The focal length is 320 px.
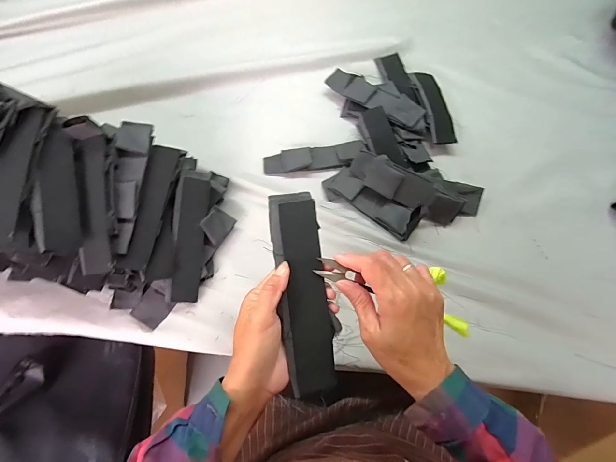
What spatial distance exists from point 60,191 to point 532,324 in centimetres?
65.7

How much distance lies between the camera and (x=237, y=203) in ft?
1.780

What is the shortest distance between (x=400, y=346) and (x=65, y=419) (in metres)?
0.839

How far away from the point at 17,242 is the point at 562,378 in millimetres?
698

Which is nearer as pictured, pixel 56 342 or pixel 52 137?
pixel 52 137

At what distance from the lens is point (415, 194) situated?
50.6 centimetres

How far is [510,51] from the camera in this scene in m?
0.725

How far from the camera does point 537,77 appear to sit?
2.221ft

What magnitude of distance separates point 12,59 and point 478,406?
41.59 inches

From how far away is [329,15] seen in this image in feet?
2.669

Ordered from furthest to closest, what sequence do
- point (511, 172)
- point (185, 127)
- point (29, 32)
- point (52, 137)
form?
point (29, 32), point (185, 127), point (511, 172), point (52, 137)

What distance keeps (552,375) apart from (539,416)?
21.4cm

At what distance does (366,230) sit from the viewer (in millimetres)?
515

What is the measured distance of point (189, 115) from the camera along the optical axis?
2.049 feet

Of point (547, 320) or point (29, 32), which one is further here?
point (29, 32)

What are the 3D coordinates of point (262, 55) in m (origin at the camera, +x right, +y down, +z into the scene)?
(-0.111, -0.428, 0.792)

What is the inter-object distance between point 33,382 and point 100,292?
441mm

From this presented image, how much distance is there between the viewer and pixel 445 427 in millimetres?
264

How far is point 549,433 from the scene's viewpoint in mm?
532

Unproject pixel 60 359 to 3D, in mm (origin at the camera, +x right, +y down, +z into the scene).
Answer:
(-594, 308, 777)

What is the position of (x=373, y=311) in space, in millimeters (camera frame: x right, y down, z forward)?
(59, 74, 295)

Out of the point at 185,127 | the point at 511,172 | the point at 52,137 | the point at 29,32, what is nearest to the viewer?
the point at 52,137

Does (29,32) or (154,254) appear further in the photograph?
(29,32)
